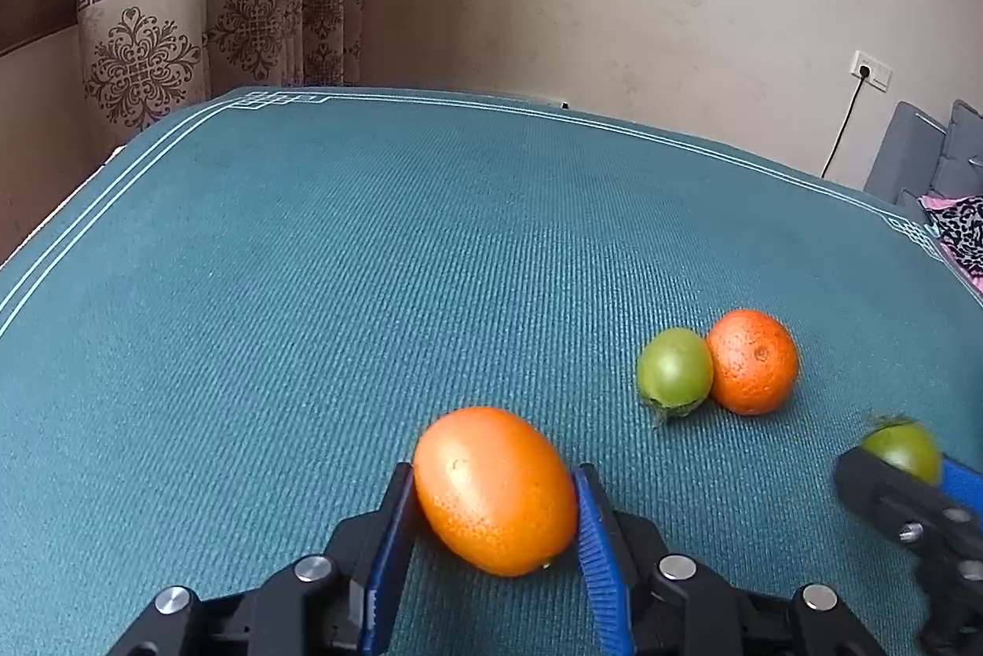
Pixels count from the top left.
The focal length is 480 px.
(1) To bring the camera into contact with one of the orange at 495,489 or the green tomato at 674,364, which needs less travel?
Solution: the orange
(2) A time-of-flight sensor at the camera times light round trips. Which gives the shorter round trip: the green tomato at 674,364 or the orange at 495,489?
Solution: the orange
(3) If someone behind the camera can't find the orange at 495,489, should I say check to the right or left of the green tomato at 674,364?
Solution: left
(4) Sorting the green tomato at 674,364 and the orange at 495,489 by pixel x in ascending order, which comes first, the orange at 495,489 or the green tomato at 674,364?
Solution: the orange
